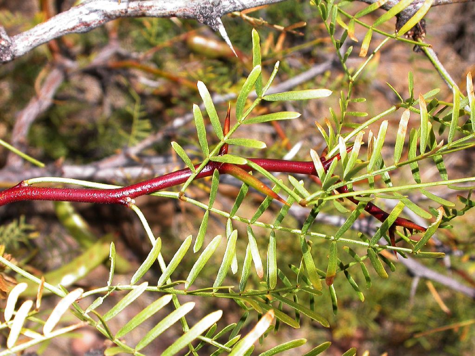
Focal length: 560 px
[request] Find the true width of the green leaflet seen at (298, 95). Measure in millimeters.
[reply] 2
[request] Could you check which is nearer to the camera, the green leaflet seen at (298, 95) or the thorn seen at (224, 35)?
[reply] green leaflet
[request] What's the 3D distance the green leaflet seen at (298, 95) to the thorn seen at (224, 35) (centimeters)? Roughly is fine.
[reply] 3
